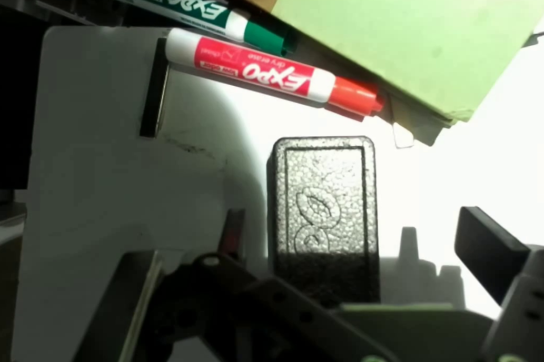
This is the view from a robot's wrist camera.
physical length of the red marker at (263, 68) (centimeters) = 11.9
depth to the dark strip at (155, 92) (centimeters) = 22.2
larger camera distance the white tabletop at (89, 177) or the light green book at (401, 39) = white tabletop
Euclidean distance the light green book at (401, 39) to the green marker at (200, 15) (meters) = 0.104
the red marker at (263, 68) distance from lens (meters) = 0.203
